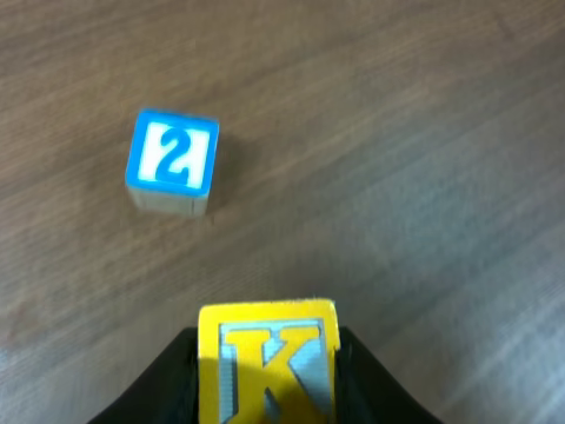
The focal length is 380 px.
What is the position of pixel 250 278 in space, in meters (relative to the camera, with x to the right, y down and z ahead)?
(-0.014, 0.028, 0.161)

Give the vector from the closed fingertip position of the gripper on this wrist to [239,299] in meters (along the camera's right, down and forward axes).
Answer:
(-0.014, 0.002, 0.063)

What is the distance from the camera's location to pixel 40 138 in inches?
6.09

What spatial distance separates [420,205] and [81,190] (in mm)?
154

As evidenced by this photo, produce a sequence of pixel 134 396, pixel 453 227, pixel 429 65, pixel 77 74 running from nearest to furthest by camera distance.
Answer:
pixel 134 396 → pixel 77 74 → pixel 453 227 → pixel 429 65

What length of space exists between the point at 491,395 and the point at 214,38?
0.21m

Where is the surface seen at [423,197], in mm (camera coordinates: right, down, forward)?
(69, -7, 190)

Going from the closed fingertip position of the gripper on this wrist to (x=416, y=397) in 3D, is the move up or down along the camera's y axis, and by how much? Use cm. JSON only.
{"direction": "down", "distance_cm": 4.6}

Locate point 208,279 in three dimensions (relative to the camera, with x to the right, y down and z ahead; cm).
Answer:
(-3.0, 2.8, 15.7)

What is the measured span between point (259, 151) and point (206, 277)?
0.201ft

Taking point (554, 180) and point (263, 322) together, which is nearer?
point (263, 322)

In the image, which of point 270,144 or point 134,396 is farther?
point 270,144

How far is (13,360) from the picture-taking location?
0.13 meters

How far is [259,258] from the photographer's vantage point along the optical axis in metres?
0.16

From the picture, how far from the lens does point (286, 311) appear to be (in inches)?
3.20

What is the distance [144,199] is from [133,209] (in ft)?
0.05

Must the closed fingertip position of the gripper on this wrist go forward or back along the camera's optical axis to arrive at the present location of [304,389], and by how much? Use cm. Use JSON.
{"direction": "back", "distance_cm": 1.9}

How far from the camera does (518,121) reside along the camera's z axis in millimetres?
216

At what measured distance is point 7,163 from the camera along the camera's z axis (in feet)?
0.49

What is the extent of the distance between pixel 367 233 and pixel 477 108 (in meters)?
0.10

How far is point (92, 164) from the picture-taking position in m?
0.16

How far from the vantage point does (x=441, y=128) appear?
7.96 inches

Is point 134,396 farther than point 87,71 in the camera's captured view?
No

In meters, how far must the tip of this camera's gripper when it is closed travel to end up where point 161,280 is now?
0.07

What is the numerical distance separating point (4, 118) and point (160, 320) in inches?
4.16

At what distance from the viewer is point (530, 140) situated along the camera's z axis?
214 millimetres

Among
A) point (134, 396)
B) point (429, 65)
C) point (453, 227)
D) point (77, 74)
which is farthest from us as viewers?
point (429, 65)
